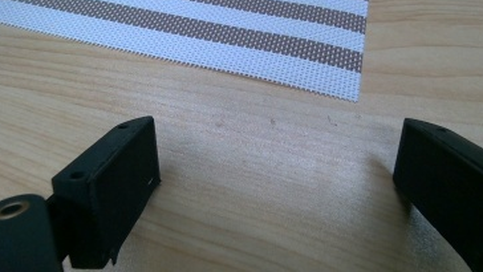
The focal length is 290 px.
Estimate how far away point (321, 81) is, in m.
0.121
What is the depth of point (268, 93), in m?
0.119
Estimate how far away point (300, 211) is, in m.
0.097
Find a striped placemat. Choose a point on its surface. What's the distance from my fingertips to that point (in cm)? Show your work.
Where the fingertips would meet: pixel (272, 134), depth ≈ 11.2 cm
Striped placemat: pixel (250, 15), depth ≈ 13.8 cm
Forward = object depth − fingertip depth = 13.8 − 11.2 = 2.6 cm
Right of the fingertips ≈ -0.9 cm
Down from the fingertips ≈ -5.6 cm
Total distance = √(forward² + right² + down²) = √(2.6² + (-0.9)² + (-5.6)²) = 6.2 cm
